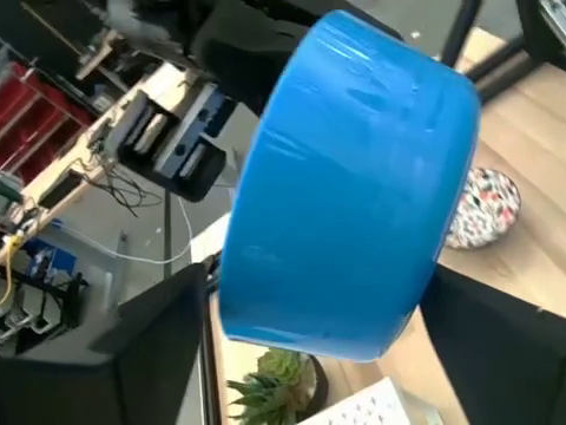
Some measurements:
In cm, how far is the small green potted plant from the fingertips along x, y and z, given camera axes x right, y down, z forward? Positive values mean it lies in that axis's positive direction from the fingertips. [-0.6, 19.1, 35.1]
